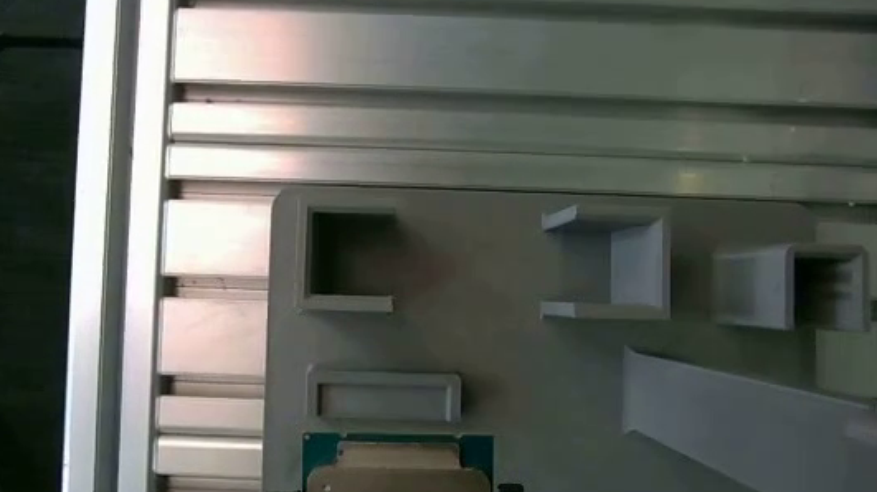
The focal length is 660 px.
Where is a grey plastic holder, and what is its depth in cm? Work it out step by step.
Position in the image: (780, 286)
Edge pixels: (791, 329), (793, 245)
Size in the image = √((793 - 791)² + (329 - 245)²) = 84 px
True size ≈ 2.9 cm
Distance from the camera = focal length · true size / size in the image = 660 · 2.9 / 84 = 22.8 cm
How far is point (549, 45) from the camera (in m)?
0.27
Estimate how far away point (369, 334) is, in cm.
25.8
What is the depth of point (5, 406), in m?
1.11
